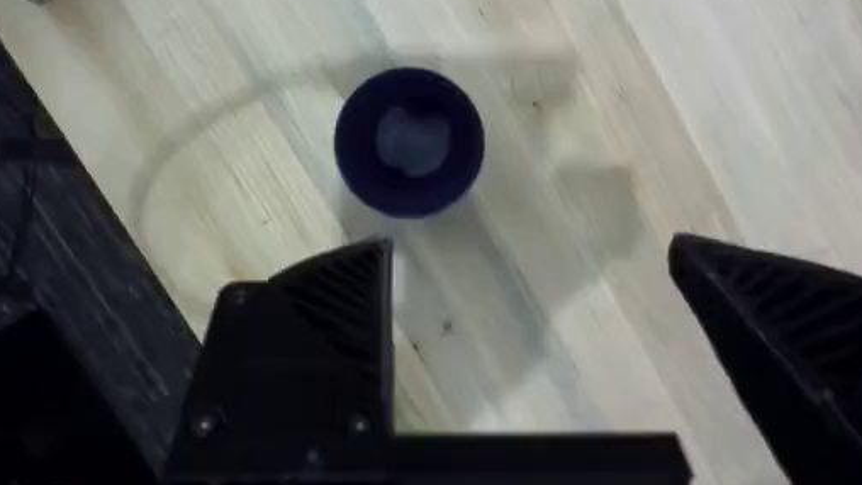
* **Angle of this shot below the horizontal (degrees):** 79
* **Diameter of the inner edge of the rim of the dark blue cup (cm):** 6.9
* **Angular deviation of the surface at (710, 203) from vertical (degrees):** 90
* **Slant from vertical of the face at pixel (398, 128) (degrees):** 88
